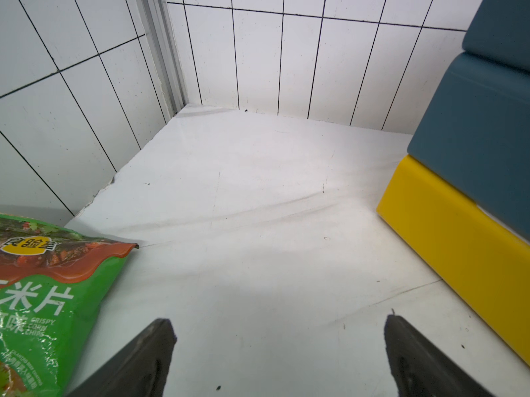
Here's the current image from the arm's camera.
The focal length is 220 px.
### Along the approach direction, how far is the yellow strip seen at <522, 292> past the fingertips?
4.6 centimeters.

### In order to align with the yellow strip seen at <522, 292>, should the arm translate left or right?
Right.

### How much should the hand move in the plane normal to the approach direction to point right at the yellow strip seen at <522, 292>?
Right 17.3 centimeters, down 3.4 centimeters.

